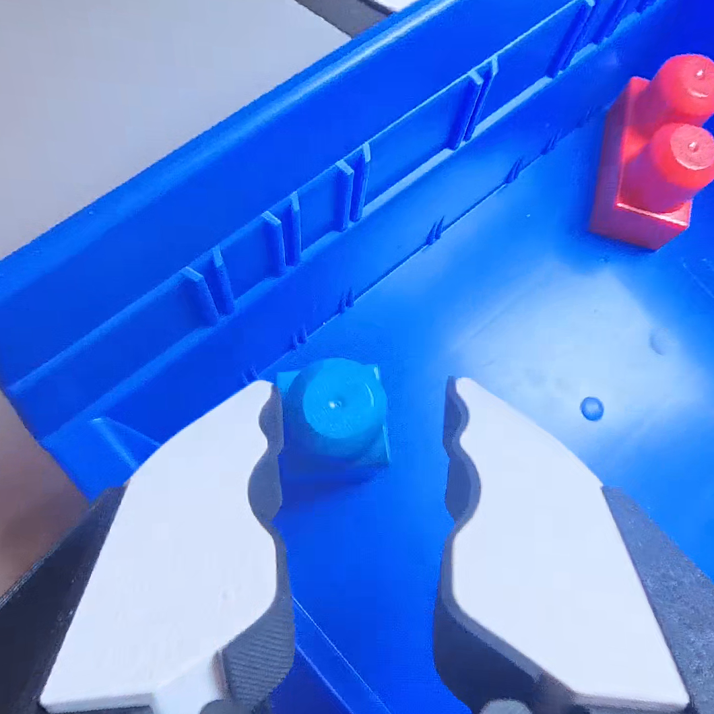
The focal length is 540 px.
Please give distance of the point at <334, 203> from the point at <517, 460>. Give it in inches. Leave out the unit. 3.5
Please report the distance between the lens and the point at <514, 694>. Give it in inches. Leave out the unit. 2.4
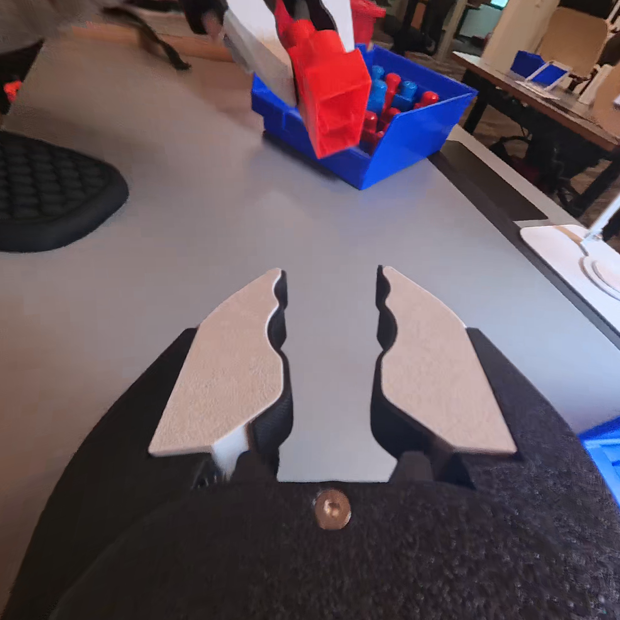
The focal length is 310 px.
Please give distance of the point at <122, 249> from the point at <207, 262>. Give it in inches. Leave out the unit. 2.7
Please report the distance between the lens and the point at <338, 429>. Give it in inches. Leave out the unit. 8.3
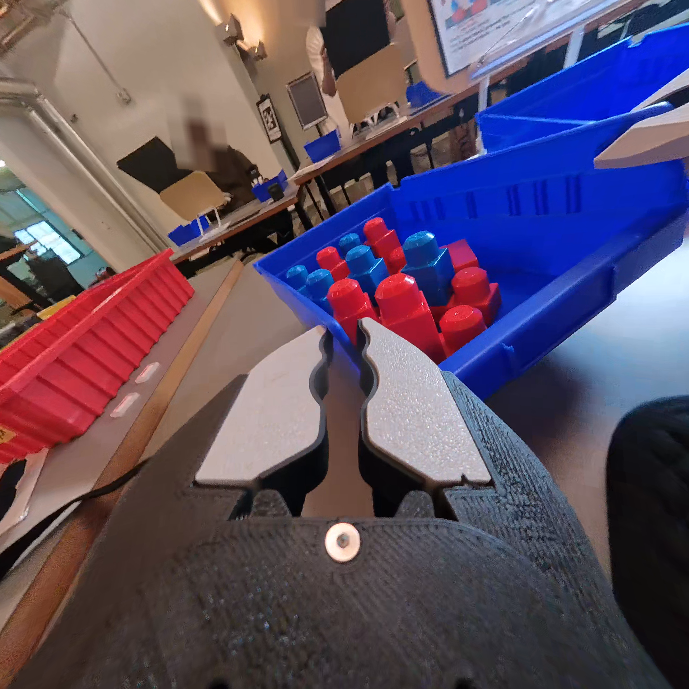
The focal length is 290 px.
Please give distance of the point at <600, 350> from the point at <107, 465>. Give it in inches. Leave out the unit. 18.4
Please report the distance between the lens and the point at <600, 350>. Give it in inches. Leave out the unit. 8.2
